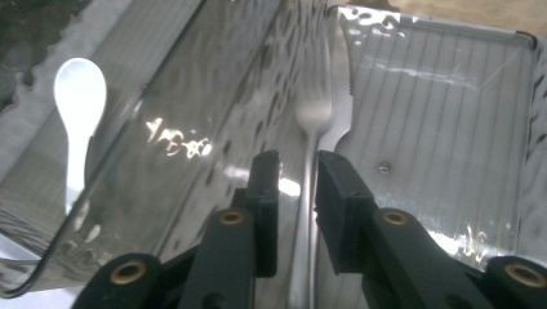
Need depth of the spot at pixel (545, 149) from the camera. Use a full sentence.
In this image, the depth of the spot at pixel (545, 149) is roughly 15.2 centimeters.
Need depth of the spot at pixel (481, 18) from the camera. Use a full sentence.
In this image, the depth of the spot at pixel (481, 18) is roughly 19.8 centimeters.
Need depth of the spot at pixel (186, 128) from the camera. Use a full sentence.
In this image, the depth of the spot at pixel (186, 128) is roughly 16.9 centimeters.
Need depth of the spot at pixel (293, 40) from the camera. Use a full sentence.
In this image, the depth of the spot at pixel (293, 40) is roughly 21.8 centimeters.
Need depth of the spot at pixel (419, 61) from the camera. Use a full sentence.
In this image, the depth of the spot at pixel (419, 61) is roughly 20.2 centimeters.
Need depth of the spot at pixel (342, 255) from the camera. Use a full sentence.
In this image, the depth of the spot at pixel (342, 255) is roughly 7.1 centimeters.
